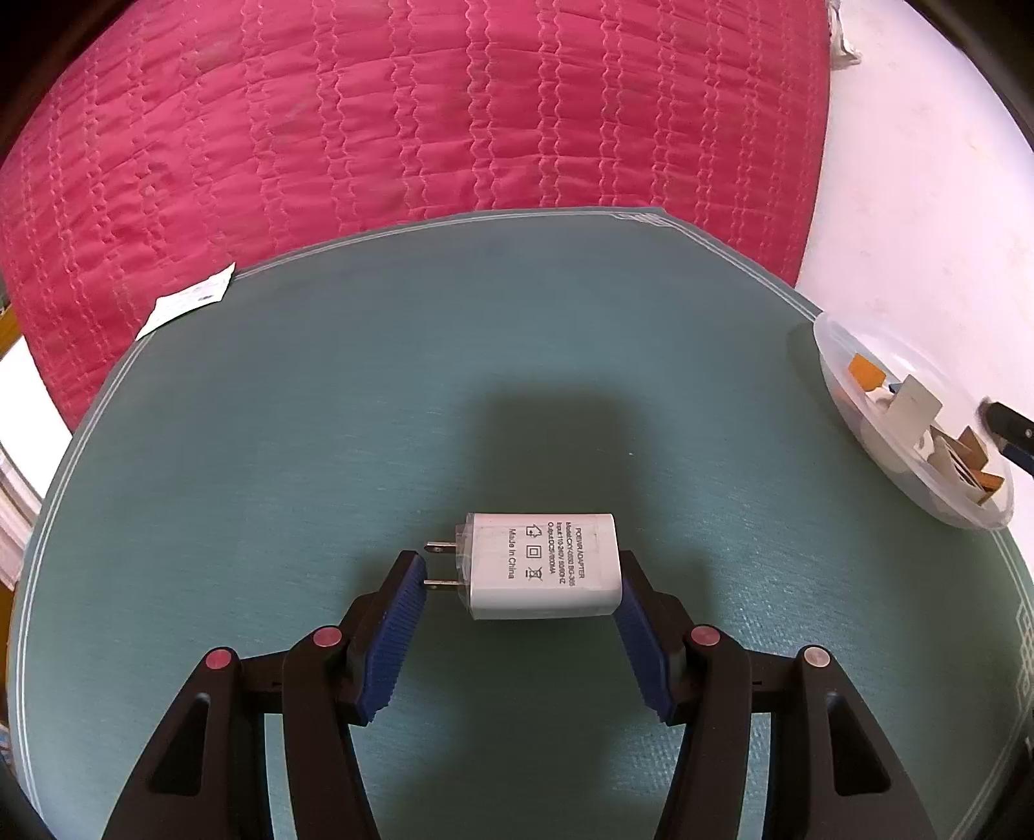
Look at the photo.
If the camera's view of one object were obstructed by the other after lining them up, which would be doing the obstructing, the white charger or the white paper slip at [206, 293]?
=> the white charger
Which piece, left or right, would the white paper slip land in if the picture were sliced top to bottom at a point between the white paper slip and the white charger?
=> left
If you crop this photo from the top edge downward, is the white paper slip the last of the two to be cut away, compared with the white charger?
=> no
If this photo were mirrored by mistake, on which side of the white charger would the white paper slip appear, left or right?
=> right
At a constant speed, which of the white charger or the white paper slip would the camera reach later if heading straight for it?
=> the white paper slip
